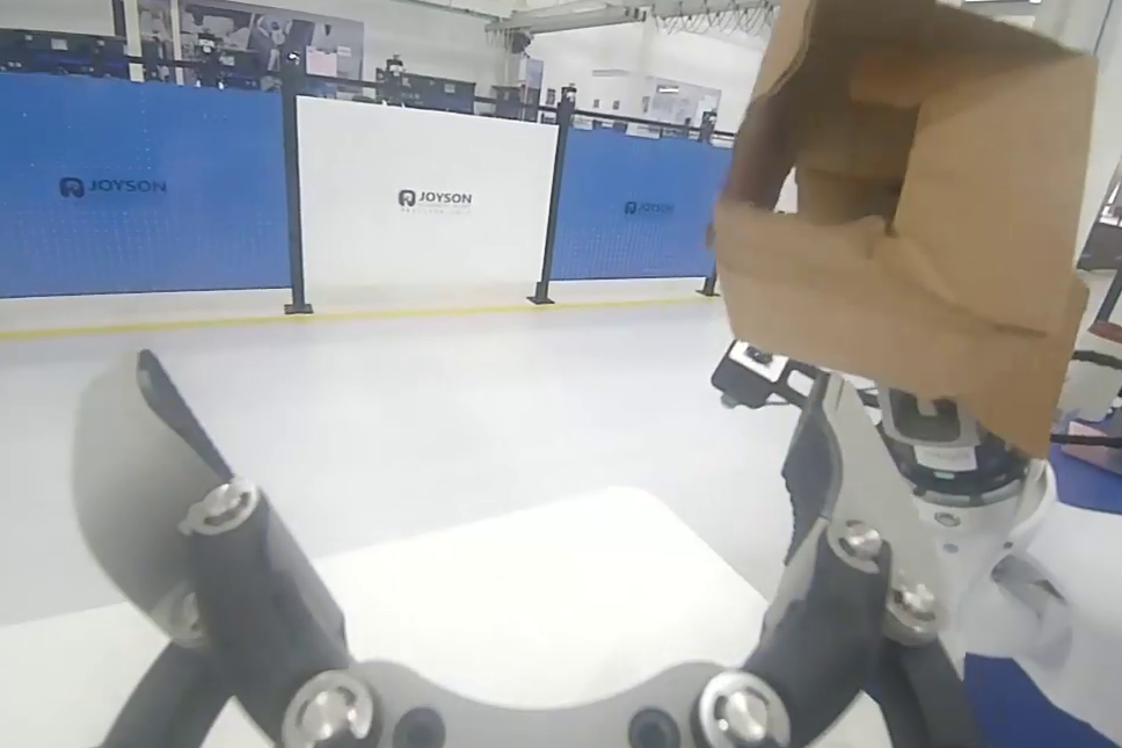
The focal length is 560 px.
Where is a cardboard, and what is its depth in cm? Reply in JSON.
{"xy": [934, 133], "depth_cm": 13.1}
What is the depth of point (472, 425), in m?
2.173
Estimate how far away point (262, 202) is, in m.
2.676
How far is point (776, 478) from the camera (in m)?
2.090
